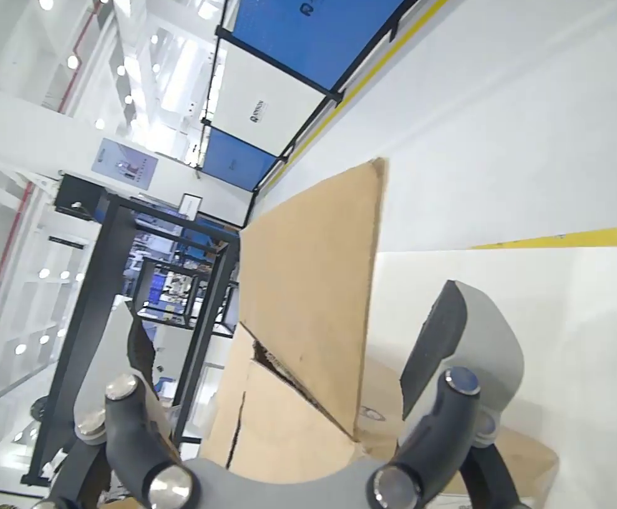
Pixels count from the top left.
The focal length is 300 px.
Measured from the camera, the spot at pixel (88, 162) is one hundred thirty-eight inches away.
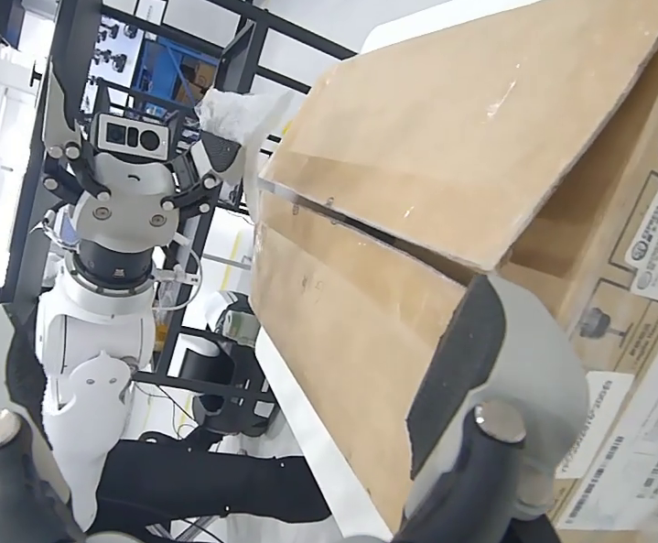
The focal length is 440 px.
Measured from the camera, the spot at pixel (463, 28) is nine inches away.
